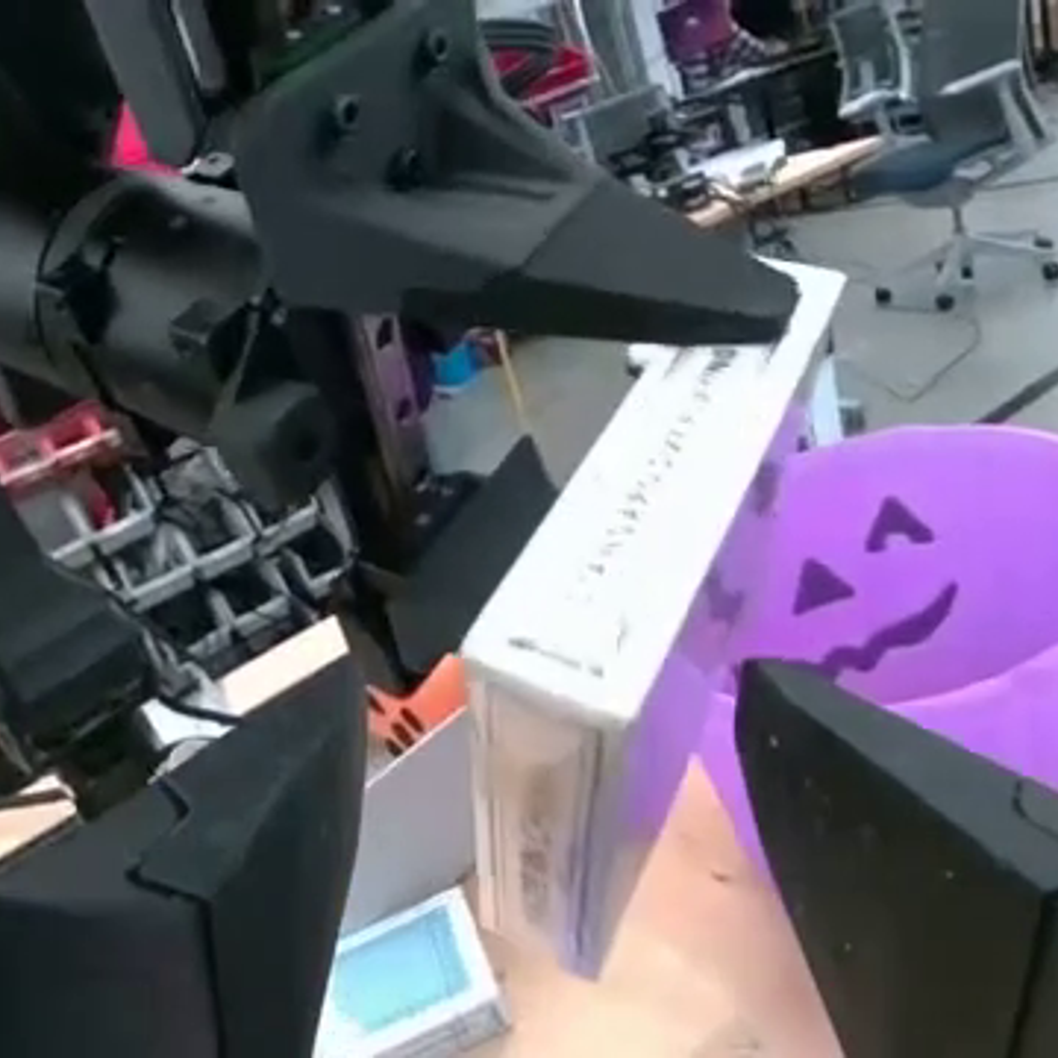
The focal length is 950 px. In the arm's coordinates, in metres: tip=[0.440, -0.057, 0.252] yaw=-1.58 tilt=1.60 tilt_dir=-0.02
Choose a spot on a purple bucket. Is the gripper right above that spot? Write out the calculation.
Purple bucket: pixel (965, 548)
Where the gripper would land: (549, 695)
Gap right in the image ≈ 0.159 m
Gap up in the image ≈ 0.281 m
Image right, in the arm's axes = (cos(yaw), sin(yaw)) = (cos(-1.58), sin(-1.58)) = (-0.009, -1.000)
Image up, in the arm's axes = (-sin(yaw), cos(yaw)) = (1.000, -0.009)
Move = gap right × image right + gap up × image up = 0.159 × (-0.009, -1.000) + 0.281 × (1.000, -0.009) = (0.280, -0.162) m
Target = tip + move = (0.440, -0.057) + (0.280, -0.162) = (0.720, -0.219) m
Distance to move = √(0.280² + (-0.162)²) = 0.323 m
Lined up (within 0.02 m)? 0.323 ≥ 0.02, so no
